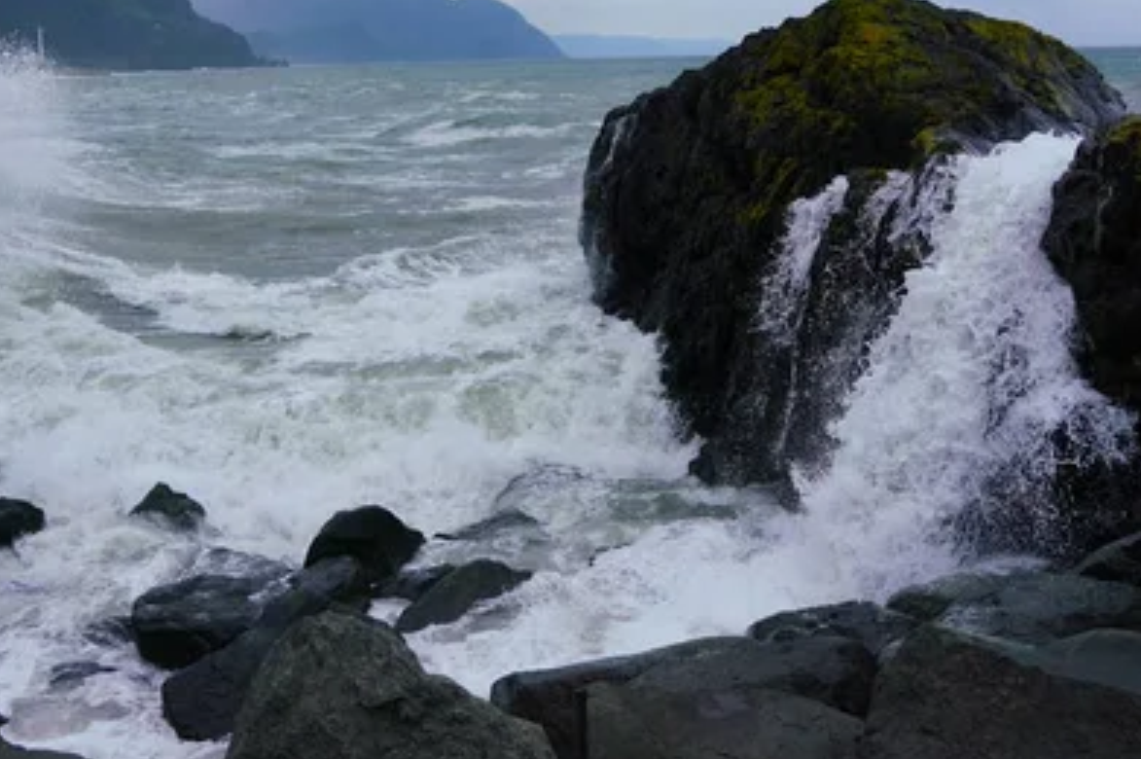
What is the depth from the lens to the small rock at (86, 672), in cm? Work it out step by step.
Edge pixels: (49, 684), (117, 669)
Real span across the line of sight ≈ 37.3 cm
Apparent span = √((117 − 49)² + (684 − 669)²) = 70 px
Focal length ≈ 1260 px
Distance from the camera = focal length × real span ÷ apparent span = 1260 × 37.3 ÷ 70 = 671.4 cm
